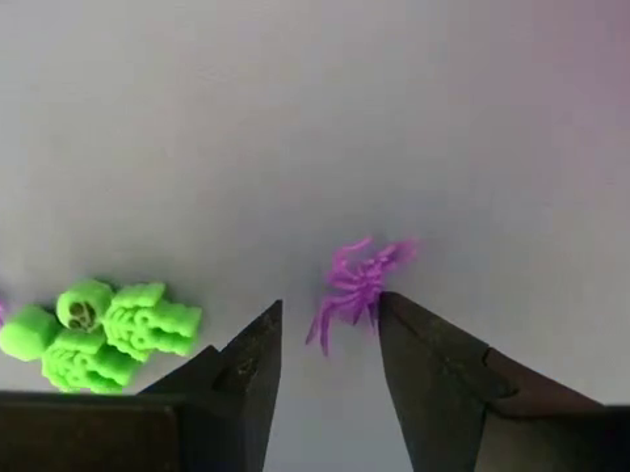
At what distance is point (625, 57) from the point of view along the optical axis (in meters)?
0.096

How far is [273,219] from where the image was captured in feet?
0.346

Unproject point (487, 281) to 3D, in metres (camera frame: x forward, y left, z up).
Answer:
(0.111, -0.044, -0.012)

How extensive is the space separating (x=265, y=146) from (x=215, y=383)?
2.31 inches

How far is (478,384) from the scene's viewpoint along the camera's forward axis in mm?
64

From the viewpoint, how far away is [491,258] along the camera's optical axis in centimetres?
11.0

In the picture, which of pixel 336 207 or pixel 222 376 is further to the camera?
pixel 336 207

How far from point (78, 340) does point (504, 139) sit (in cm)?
11.5

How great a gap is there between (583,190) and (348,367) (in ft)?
0.240

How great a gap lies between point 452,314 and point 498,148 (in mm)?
43

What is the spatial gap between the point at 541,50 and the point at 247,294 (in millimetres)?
88

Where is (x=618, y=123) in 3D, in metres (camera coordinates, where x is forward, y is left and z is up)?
(0.100, -0.068, 0.025)

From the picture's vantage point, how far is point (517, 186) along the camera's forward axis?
0.104 m

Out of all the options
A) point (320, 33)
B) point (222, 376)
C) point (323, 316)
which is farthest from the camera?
point (323, 316)

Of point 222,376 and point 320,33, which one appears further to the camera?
point 320,33

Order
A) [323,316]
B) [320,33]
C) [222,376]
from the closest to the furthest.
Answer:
[222,376], [320,33], [323,316]

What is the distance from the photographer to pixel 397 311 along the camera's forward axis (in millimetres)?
94

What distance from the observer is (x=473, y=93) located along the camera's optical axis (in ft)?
0.320

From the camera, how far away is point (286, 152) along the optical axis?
10.1cm

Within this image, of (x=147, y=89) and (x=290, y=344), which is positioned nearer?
(x=147, y=89)

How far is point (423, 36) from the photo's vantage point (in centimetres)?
9.4

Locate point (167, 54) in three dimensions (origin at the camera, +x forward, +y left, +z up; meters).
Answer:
(0.093, 0.033, 0.041)
